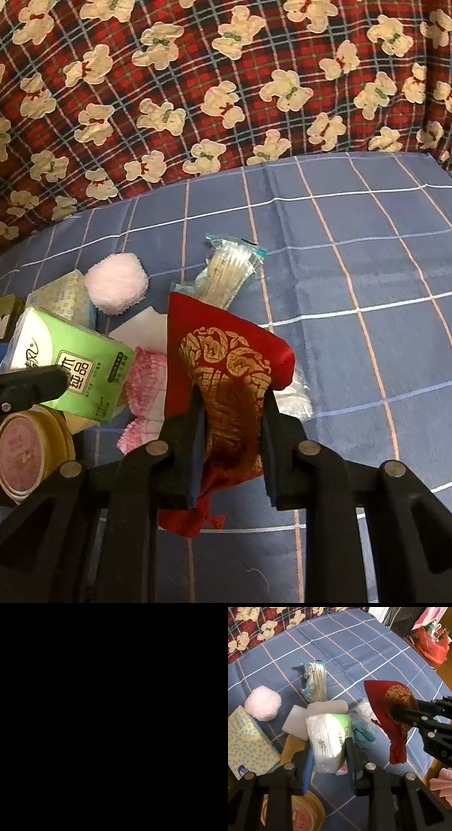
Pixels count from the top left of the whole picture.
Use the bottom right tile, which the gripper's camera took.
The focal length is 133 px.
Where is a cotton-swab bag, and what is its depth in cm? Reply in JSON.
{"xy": [315, 680], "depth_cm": 27.3}
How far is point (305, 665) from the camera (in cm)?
28.2
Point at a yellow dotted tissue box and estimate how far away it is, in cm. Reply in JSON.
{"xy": [245, 744], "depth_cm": 18.3}
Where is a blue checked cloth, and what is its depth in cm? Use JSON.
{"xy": [355, 645], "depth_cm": 36.8}
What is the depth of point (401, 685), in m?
0.149
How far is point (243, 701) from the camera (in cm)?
26.9
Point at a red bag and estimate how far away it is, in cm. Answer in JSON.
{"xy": [431, 645], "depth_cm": 63.7}
